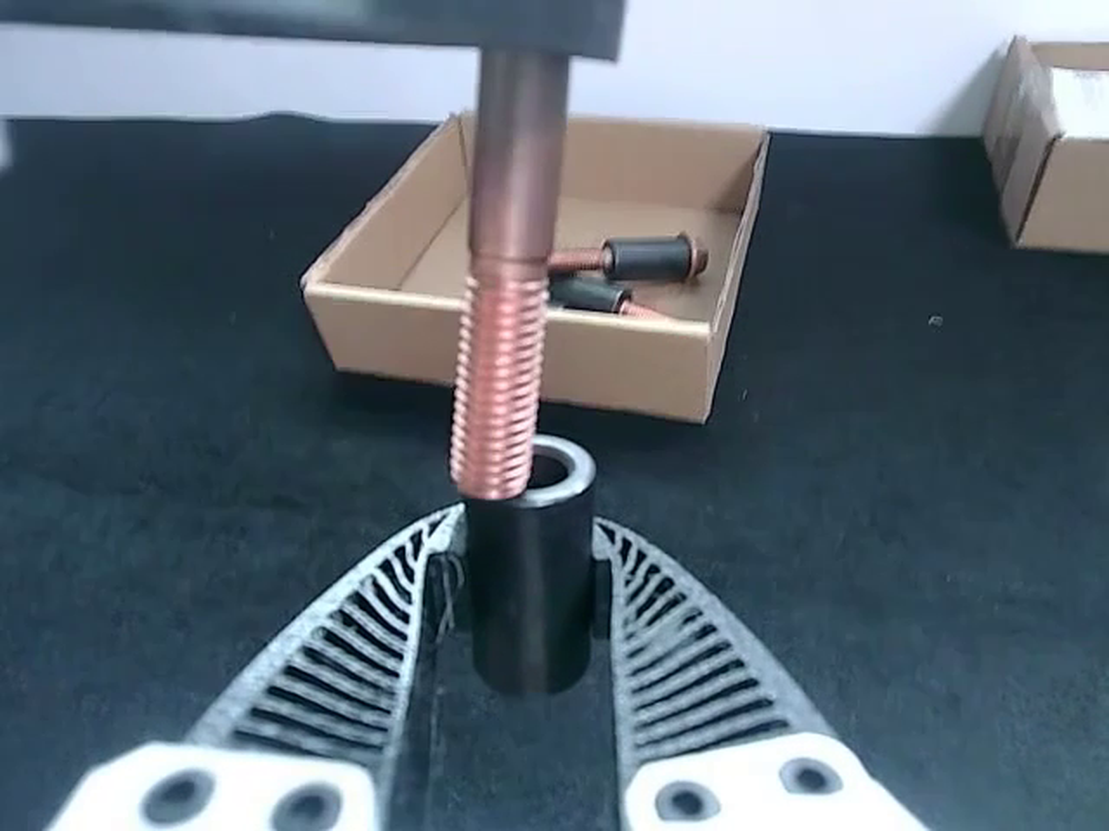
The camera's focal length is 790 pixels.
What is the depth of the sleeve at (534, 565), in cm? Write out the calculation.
True size: about 1.9 cm
Edges: (466, 565), (595, 565)
Apparent size = 595 - 466 = 129 px
Distance = focal length * true size / apparent size = 790 * 1.9 / 129 = 11.6 cm
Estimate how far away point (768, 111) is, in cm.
42.8
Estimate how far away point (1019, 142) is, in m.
0.34
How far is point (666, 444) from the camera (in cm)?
27.6
